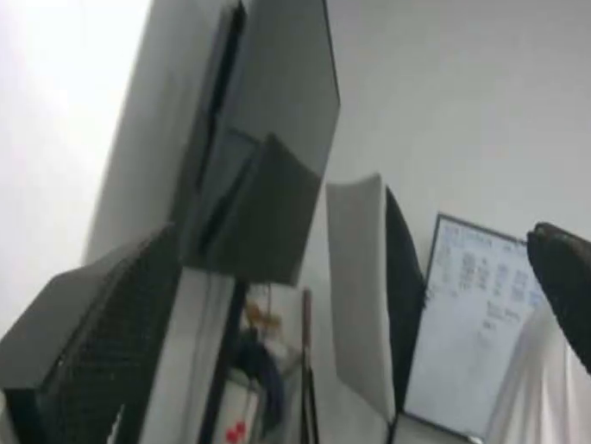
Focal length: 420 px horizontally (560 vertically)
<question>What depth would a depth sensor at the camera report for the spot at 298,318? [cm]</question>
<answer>255.3 cm</answer>
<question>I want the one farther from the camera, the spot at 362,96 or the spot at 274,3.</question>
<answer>the spot at 362,96</answer>
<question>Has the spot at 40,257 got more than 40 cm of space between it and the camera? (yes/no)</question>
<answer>yes</answer>
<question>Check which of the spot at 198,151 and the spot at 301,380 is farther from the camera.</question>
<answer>the spot at 301,380</answer>
